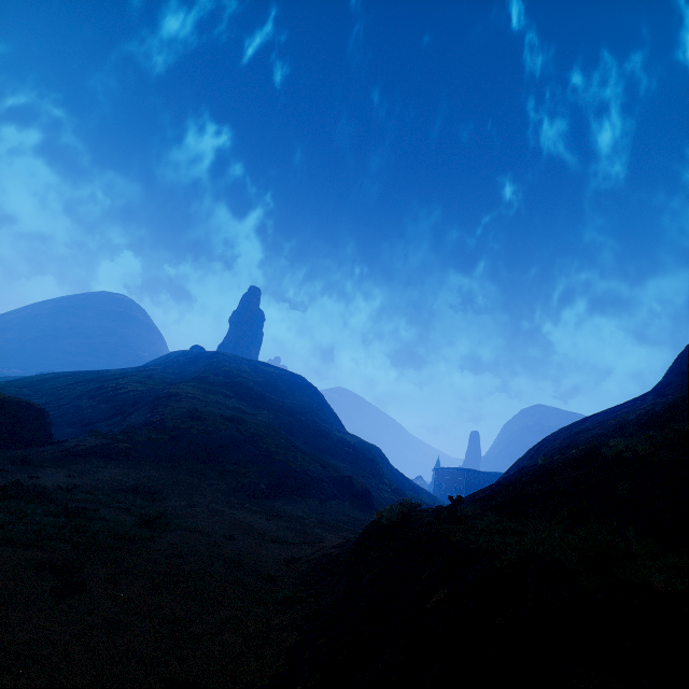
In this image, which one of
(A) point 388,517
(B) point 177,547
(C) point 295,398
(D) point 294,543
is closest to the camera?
(A) point 388,517

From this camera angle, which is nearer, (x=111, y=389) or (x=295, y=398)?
(x=111, y=389)

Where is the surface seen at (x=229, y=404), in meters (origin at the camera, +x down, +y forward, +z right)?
(8.63, 49.78, -16.57)

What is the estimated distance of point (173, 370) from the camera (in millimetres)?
69625

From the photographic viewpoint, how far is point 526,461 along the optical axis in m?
28.2

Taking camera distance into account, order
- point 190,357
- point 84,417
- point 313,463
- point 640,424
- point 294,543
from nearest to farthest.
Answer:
point 640,424 → point 294,543 → point 313,463 → point 84,417 → point 190,357

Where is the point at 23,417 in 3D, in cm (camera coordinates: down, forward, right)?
(468, 2220, -2071)

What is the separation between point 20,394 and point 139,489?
4985cm

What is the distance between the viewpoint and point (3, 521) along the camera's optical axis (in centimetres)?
901

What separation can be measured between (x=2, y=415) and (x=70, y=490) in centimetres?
1172

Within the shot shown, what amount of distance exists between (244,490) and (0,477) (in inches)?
553

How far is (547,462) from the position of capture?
34.8 feet

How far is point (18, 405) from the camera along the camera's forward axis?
2227 centimetres

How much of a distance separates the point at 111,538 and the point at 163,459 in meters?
16.9

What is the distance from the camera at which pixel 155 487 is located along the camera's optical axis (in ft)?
58.6

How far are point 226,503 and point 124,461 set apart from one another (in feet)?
26.9

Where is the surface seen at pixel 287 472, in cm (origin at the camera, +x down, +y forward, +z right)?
(1170, 3159, -518)

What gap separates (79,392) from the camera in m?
49.1

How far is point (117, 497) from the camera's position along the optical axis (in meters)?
15.4

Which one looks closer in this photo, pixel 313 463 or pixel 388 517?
pixel 388 517

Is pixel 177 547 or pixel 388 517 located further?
pixel 177 547

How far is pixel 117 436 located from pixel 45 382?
4756 centimetres

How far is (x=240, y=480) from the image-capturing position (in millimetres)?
26125
